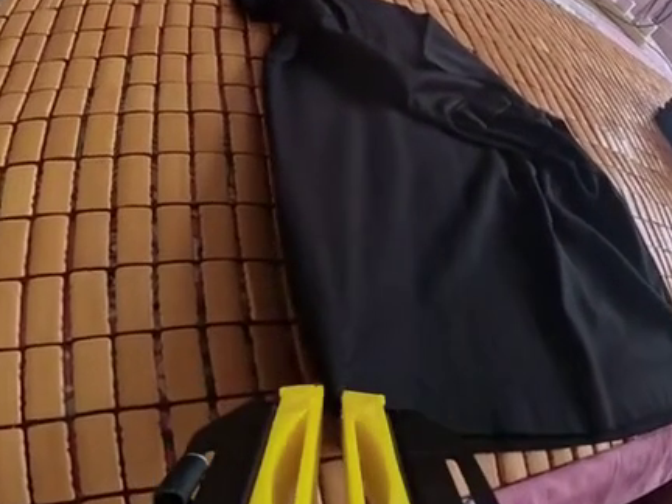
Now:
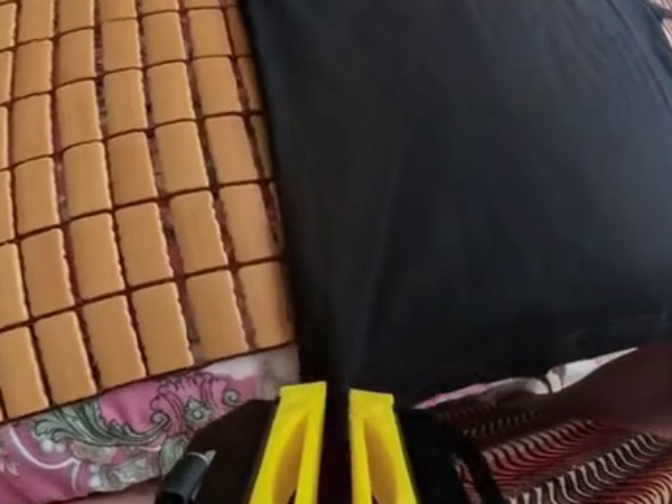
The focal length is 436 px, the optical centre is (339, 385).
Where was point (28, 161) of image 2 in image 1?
[38, 345]
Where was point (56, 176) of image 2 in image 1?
[65, 365]
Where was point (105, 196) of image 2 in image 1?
[109, 397]
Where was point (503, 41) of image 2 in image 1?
[487, 235]
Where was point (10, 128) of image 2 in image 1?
[22, 306]
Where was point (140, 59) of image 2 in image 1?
[149, 254]
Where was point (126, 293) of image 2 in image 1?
[124, 493]
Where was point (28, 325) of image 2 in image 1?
out of view
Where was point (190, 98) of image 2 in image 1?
[194, 303]
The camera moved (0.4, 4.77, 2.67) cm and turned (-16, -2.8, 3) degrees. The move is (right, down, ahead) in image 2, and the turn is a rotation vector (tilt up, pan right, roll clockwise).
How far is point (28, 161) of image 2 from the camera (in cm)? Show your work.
In image 1: (38, 345)
Lens distortion: too large to triangulate
Estimated depth ≈ 18.2 cm
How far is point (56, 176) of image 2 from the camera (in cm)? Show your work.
In image 1: (65, 365)
Lens distortion: too large to triangulate
Estimated depth ≈ 18.7 cm
